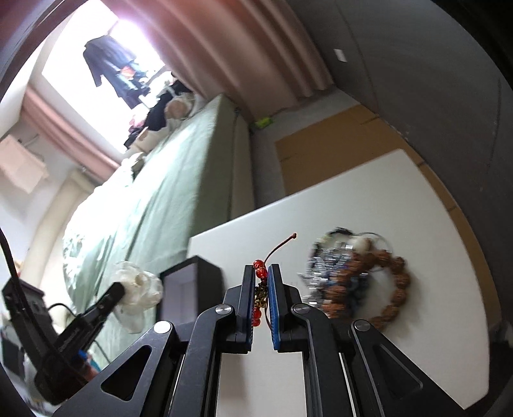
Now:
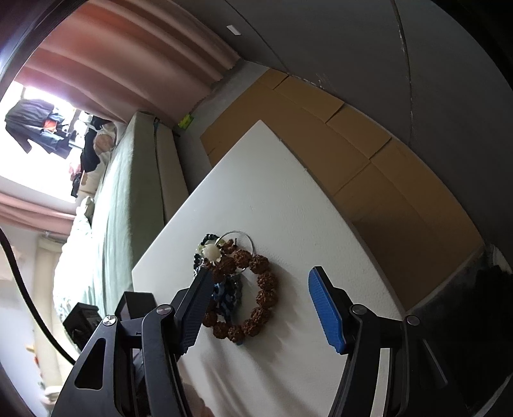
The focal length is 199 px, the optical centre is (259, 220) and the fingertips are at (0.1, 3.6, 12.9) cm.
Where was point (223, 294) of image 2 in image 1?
[355, 289]
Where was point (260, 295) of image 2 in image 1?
[399, 294]
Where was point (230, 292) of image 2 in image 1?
[360, 288]
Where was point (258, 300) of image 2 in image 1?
[396, 298]
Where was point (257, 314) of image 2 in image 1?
[392, 311]
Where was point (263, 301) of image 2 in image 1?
[399, 299]
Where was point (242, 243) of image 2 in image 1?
[378, 245]
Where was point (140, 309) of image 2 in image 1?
[208, 283]
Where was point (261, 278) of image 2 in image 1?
[401, 279]
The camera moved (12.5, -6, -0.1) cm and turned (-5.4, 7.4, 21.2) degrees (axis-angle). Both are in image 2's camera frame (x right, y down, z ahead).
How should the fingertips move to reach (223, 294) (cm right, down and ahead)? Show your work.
Match in image 1: (355, 289)
Lens distortion: too large to triangulate
Depth by eye ≈ 19.0 cm
Right of the camera ≈ -3.7 cm
Down from the camera ≈ 7.5 cm
Offset = (right, down, depth) - fingertips = (-3.7, 7.5, 19.0) - (0.1, 3.6, 12.9) = (-3.8, 3.9, 6.1) cm
Would the fingertips close on that exact spot? no
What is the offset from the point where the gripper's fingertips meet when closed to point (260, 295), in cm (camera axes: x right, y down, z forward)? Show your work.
Match in image 1: (399, 294)
Lens distortion: too large to triangulate
Depth by eye ≈ 16.7 cm
Right of the camera ≈ 0.1 cm
Down from the camera ≈ 6.7 cm
Offset = (right, down, depth) - fingertips = (0.1, 6.7, 16.7) - (0.1, 3.6, 12.9) = (0.0, 3.1, 3.8) cm
Would the fingertips close on that exact spot? no
